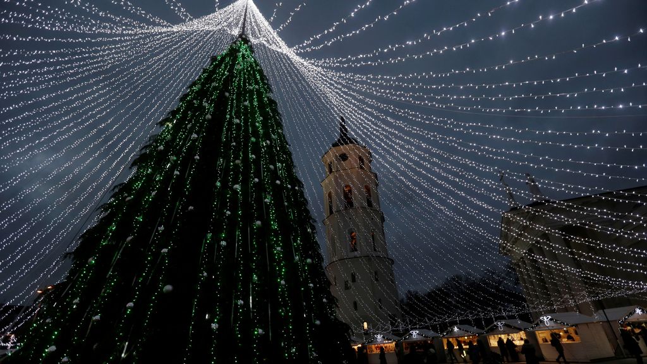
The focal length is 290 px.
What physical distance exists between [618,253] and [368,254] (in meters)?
15.5

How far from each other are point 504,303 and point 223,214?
46651 mm

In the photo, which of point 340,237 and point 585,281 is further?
point 340,237

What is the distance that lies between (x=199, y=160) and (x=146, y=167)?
0.76 m

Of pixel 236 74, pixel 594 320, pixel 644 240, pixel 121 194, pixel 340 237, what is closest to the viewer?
pixel 121 194

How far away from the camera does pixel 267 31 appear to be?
690 cm

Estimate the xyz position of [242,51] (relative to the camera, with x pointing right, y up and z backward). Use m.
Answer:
(-1.70, 2.75, -6.21)

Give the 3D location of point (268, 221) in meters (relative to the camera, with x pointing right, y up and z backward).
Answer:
(-0.76, -0.55, -4.09)

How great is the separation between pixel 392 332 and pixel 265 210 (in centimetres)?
2116

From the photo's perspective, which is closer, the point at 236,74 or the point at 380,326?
the point at 236,74

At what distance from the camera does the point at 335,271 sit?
79.5 ft

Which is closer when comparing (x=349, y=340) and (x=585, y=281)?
(x=349, y=340)

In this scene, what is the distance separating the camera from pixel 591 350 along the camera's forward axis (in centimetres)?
1338

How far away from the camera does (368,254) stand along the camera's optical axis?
2369 cm

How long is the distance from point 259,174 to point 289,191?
0.61 metres

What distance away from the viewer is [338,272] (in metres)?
23.9

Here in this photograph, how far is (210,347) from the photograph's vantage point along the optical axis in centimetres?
282

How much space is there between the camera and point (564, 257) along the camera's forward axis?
17.4 m

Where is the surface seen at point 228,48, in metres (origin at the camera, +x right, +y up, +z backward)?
(-1.98, 2.78, -6.14)

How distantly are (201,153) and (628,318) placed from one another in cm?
1958

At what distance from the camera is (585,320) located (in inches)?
534

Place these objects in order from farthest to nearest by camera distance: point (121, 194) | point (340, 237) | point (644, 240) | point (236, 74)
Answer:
point (340, 237)
point (644, 240)
point (236, 74)
point (121, 194)

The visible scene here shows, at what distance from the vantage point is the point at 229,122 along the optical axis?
480 cm
